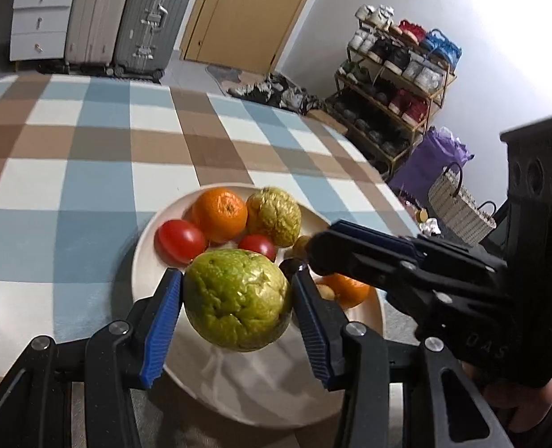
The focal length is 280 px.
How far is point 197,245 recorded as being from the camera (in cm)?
20.7

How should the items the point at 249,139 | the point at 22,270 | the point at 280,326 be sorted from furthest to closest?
the point at 249,139 > the point at 22,270 > the point at 280,326

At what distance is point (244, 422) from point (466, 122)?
2.02 metres

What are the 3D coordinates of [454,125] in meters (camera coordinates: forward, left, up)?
(1.508, -1.261, 0.634)

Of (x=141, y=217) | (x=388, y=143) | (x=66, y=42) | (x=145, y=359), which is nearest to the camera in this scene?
(x=145, y=359)

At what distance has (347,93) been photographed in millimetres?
1918

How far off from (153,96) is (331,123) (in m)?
1.54

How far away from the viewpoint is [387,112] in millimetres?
1575

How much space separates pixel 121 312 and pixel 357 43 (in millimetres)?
2017

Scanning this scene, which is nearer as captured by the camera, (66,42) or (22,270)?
(22,270)

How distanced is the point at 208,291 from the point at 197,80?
6.901 feet

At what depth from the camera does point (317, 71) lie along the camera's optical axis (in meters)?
2.29

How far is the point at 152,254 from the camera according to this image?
19.1 cm

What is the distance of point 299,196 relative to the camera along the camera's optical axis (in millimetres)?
367

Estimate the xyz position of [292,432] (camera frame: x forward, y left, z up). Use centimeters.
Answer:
(15.8, -1.8, -15.2)

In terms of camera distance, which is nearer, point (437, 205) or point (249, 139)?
point (249, 139)

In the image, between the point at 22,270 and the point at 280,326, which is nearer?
the point at 280,326

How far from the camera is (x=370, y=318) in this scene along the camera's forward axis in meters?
0.25

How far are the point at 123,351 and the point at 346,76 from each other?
2.07 m

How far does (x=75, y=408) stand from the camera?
106mm

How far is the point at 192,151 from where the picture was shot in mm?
331

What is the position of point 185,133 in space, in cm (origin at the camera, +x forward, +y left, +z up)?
(35.1, 12.3, 12.5)

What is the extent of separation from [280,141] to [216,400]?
41.0 cm
